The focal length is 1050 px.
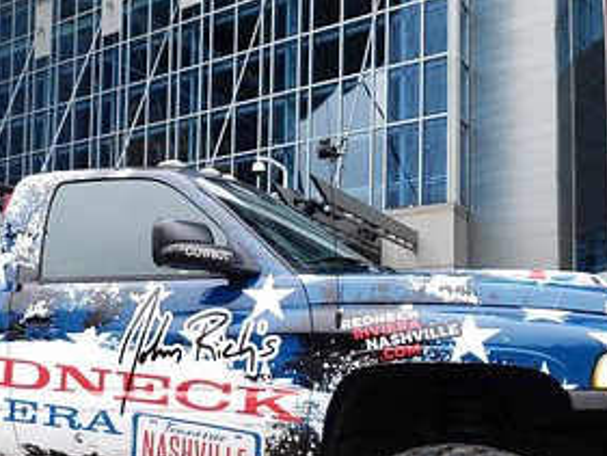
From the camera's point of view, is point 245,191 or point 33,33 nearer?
point 245,191

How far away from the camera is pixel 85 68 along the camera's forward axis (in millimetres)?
36795

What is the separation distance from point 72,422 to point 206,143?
2862 centimetres

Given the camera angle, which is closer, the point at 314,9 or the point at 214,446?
the point at 214,446

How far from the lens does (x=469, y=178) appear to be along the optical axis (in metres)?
28.0

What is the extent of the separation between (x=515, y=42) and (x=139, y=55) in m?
12.8

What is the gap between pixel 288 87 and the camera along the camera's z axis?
99.9 ft

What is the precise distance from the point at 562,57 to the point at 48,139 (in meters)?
20.6

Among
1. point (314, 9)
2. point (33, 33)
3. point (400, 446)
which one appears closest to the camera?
point (400, 446)

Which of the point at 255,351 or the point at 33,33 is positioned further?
the point at 33,33

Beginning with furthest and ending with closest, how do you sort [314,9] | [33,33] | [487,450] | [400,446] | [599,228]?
[33,33]
[314,9]
[599,228]
[400,446]
[487,450]

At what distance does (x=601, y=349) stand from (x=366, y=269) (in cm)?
122

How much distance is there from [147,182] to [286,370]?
1110mm

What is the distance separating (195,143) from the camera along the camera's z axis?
32.6 meters

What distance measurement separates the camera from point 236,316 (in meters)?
3.97

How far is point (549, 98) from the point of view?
27.5m

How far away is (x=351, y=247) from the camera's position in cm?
502

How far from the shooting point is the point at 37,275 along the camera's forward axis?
4.31 meters

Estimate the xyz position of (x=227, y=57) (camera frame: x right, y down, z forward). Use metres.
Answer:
(-2.32, -5.11, 32.18)

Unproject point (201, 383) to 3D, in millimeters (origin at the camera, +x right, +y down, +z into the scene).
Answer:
(-381, 584, 3914)

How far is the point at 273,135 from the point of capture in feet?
100

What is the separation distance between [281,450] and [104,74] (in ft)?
110

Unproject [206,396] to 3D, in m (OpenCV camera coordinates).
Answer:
(-0.36, 0.63, 3.90)
